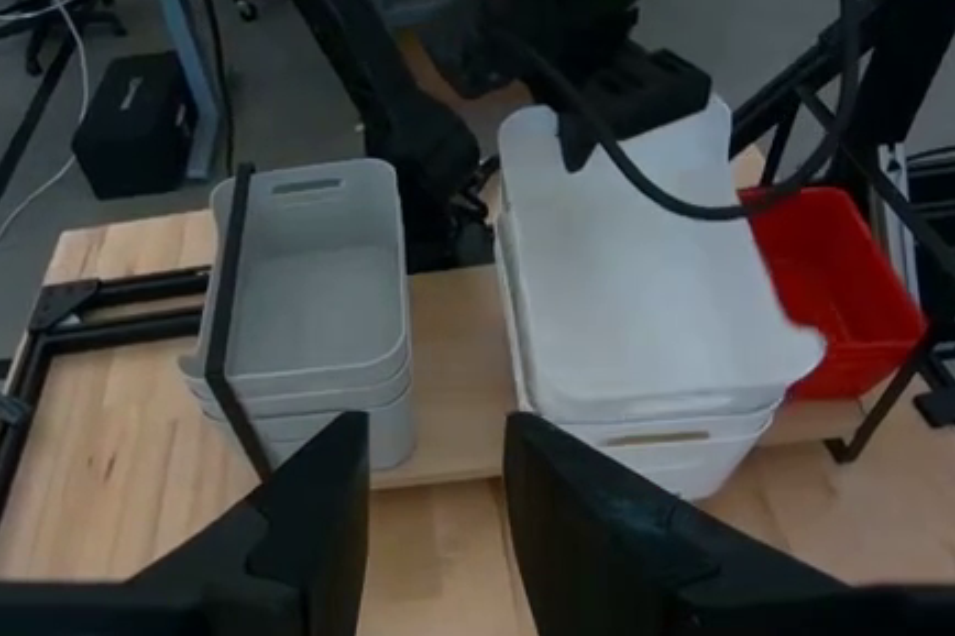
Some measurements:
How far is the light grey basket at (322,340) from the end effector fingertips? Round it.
Approximately 16 in
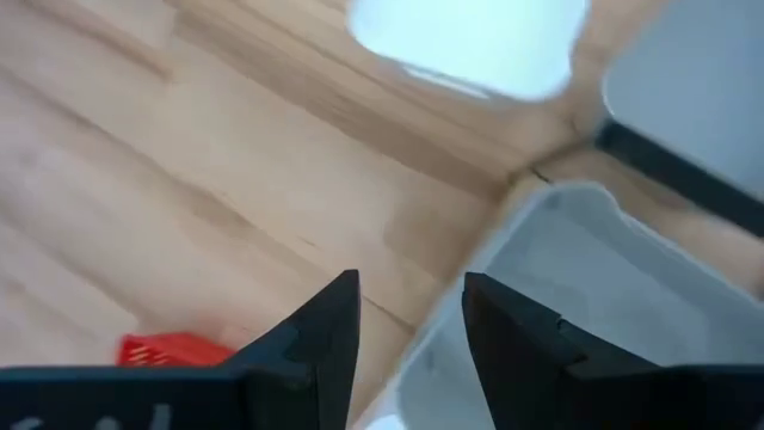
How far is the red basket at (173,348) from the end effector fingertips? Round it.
Approximately 12 in
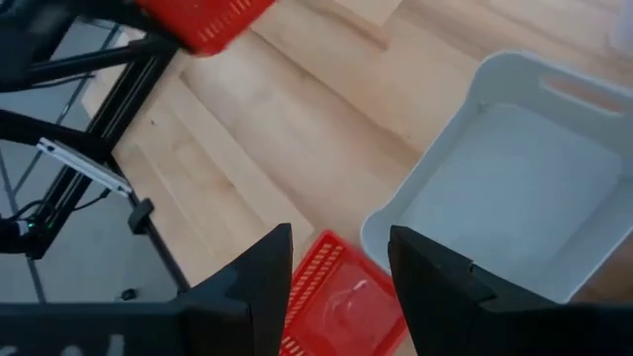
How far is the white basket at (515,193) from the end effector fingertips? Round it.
Approximately 10 in
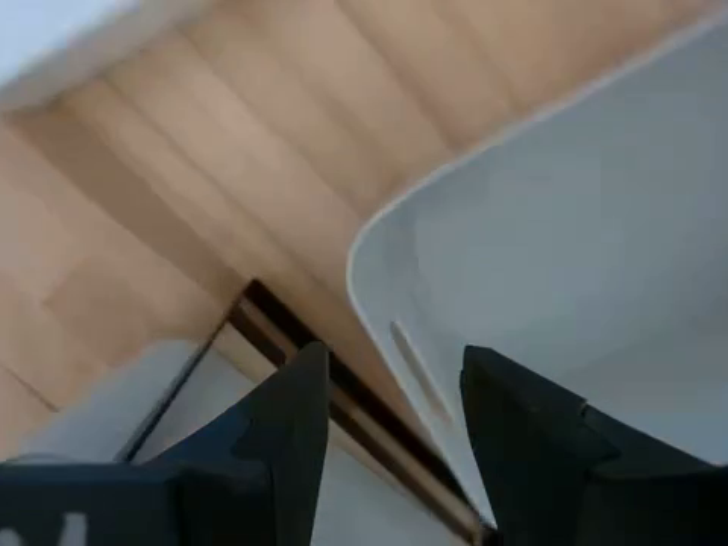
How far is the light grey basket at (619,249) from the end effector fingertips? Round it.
Approximately 7 in
